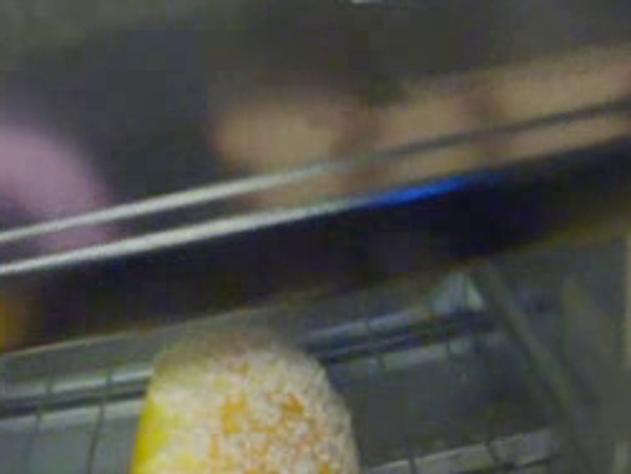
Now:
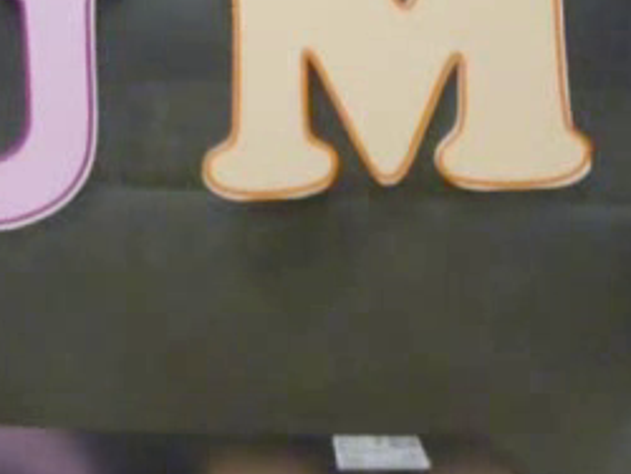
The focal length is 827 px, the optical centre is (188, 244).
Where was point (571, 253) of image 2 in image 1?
out of view
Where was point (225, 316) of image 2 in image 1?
out of view
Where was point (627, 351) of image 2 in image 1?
out of view
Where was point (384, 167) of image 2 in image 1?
out of view
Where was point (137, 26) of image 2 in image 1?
out of view
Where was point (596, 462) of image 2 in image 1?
out of view
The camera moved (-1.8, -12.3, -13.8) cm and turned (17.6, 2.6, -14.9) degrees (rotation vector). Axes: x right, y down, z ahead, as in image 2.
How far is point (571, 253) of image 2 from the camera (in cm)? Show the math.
In image 1: out of view, so can't triangulate
Estimated depth: about 69.7 cm
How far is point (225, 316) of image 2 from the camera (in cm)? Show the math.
In image 1: out of view, so can't triangulate
Estimated depth: about 74.3 cm
